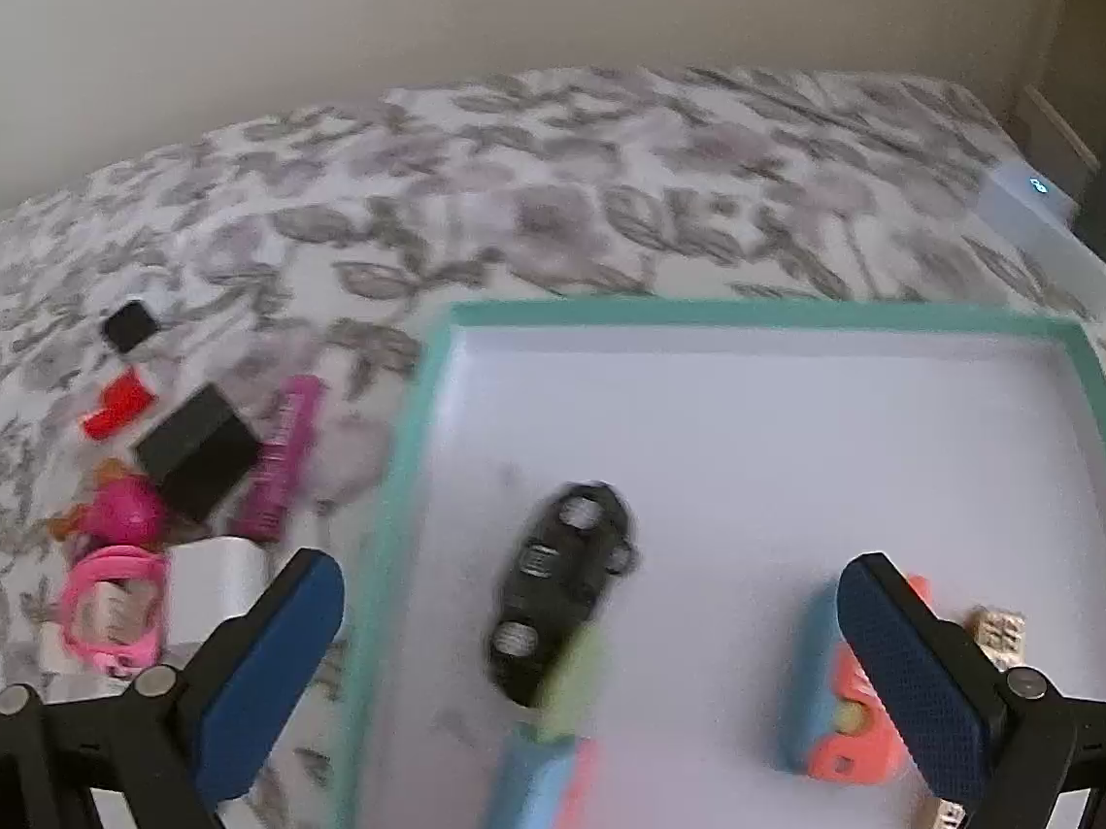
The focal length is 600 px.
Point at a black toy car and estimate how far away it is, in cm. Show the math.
Position in the image: (577, 543)
Endpoints: (513, 558), (591, 616)
Size in pixels = √((591 − 513)² + (616 − 558)²) = 97 px
Actual size ≈ 3.0 cm
Depth = focal length × actual size ÷ size in pixels = 600 × 3.0 ÷ 97 = 18.6 cm
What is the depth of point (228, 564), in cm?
18.9
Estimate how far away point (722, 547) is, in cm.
20.2
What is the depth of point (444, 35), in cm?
44.1
